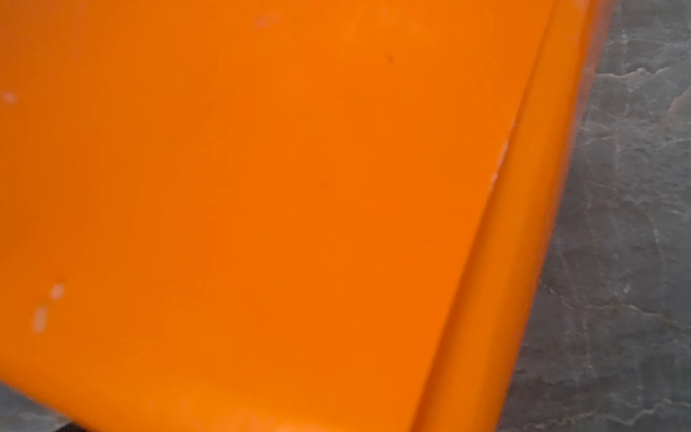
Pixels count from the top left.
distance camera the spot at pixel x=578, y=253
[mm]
115 millimetres
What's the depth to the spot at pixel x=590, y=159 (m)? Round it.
0.12 metres
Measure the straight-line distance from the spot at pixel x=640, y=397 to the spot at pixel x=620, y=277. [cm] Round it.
3 centimetres
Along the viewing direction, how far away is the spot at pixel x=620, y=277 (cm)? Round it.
11 centimetres
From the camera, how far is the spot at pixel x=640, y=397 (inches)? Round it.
4 inches
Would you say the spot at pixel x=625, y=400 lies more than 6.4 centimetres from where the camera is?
yes
